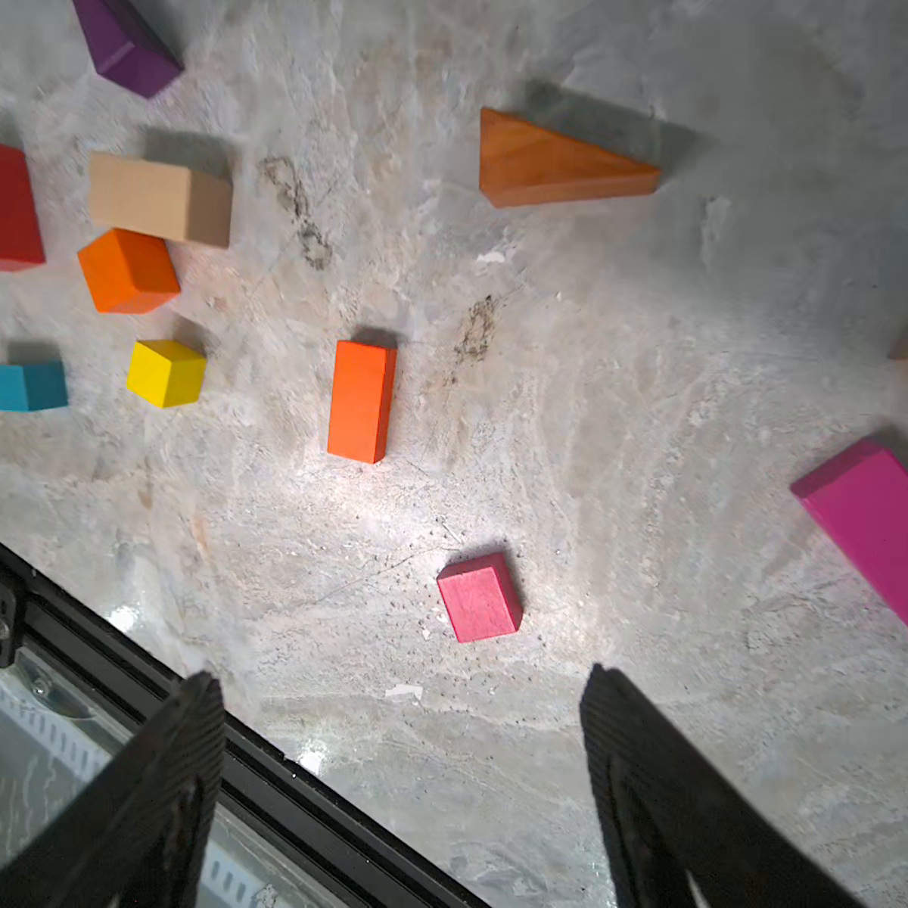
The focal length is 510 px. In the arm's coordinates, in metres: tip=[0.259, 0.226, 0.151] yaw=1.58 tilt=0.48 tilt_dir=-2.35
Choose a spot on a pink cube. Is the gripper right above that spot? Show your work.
Pink cube: pixel (480, 598)
Going straight down, the gripper lands at: (505, 528)
Error right in the picture ≈ -0.008 m
Error up in the picture ≈ -0.028 m
Picture right, in the arm's axes = (cos(yaw), sin(yaw)) = (cos(1.58), sin(1.58)) = (-0.009, 1.000)
Picture up, in the arm's axes = (-sin(yaw), cos(yaw)) = (-1.000, -0.009)
Move = error right × picture right + error up × picture up = -0.008 × (-0.009, 1.000) + (-0.028) × (-1.000, -0.009) = (0.028, -0.008) m
Target = tip + move = (0.259, 0.226) + (0.028, -0.008) = (0.287, 0.218) m
Length of the move = √(0.028² + (-0.008)²) = 0.029 m
Lined up (within 0.02 m)? 0.029 ≥ 0.02, so no
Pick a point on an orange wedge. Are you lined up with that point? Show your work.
Orange wedge: pixel (552, 161)
Going straight down, the gripper lands at: (505, 528)
Error right in the picture ≈ 0.015 m
Error up in the picture ≈ 0.133 m
Picture right, in the arm's axes = (cos(yaw), sin(yaw)) = (cos(1.58), sin(1.58)) = (-0.009, 1.000)
Picture up, in the arm's axes = (-sin(yaw), cos(yaw)) = (-1.000, -0.009)
Move = error right × picture right + error up × picture up = 0.015 × (-0.009, 1.000) + 0.133 × (-1.000, -0.009) = (-0.133, 0.014) m
Target = tip + move = (0.259, 0.226) + (-0.133, 0.014) = (0.126, 0.240) m
Length of the move = √((-0.133)² + 0.014²) = 0.134 m
Lined up (within 0.02 m)? 0.134 ≥ 0.02, so no
